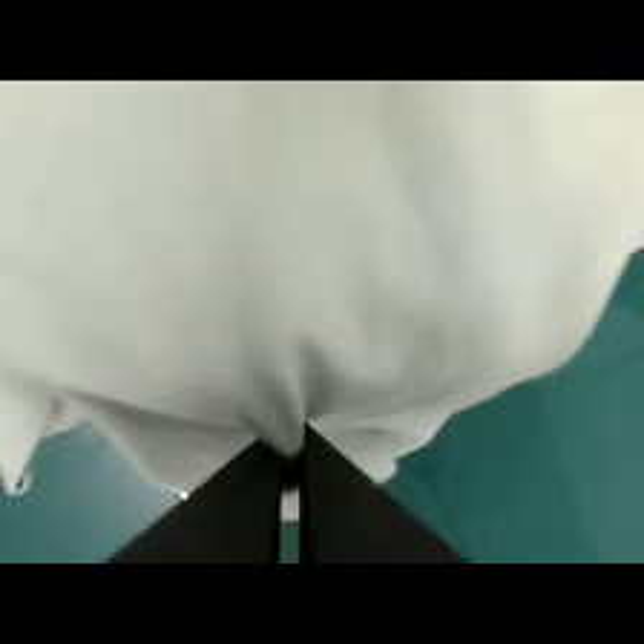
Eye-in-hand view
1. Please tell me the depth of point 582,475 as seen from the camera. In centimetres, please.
From the viewpoint of this photo, point 582,475 is 24.1cm away.
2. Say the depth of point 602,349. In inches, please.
From where the picture was taken, point 602,349 is about 9.1in away.
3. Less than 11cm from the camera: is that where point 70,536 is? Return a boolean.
false
